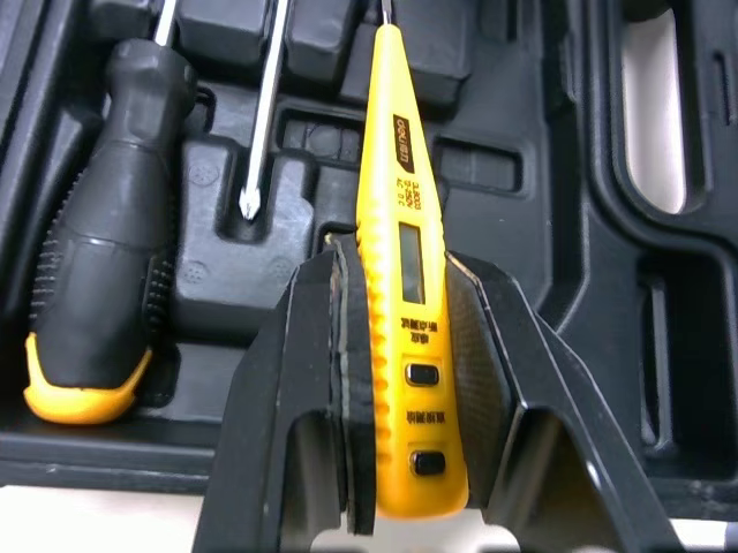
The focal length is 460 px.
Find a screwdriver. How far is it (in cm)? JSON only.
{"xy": [106, 258], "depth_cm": 8.9}
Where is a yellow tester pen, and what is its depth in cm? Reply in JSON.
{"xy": [421, 469], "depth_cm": 7.4}
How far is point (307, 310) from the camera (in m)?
0.069
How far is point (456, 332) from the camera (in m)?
0.080
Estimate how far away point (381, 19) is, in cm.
12.5
